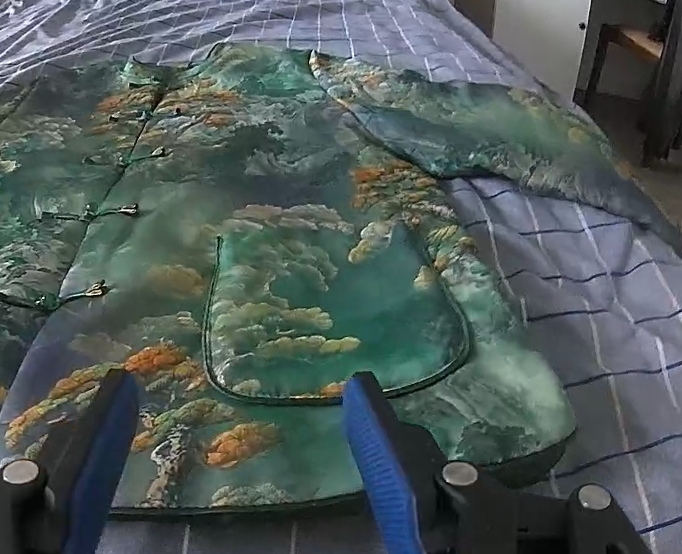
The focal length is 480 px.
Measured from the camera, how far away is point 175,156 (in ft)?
1.258

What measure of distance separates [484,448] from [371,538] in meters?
0.065

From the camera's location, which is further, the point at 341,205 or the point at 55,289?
the point at 341,205

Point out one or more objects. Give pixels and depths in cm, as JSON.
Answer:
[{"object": "patch pocket", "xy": [327, 314], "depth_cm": 25.4}, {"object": "blue checked duvet", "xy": [639, 337], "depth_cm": 27.7}]

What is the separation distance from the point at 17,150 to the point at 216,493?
0.415 meters

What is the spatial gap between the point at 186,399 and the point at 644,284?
12.99 inches

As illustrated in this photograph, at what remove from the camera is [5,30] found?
34.28 inches

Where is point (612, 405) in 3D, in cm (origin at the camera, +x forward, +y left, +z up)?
(23.9, -16.1, -7.4)

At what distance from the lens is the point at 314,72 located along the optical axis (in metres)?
0.499

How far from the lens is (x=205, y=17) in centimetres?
82.6

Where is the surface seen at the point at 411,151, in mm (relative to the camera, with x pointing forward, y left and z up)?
(402, -64, 107)

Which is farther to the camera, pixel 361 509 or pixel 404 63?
pixel 404 63

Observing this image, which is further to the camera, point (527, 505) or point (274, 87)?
point (274, 87)

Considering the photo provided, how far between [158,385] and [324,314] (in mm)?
93

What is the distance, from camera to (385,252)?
29.6 cm

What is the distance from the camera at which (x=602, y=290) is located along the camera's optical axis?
0.314 m

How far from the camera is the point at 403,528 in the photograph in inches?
2.94

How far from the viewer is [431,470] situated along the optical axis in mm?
83
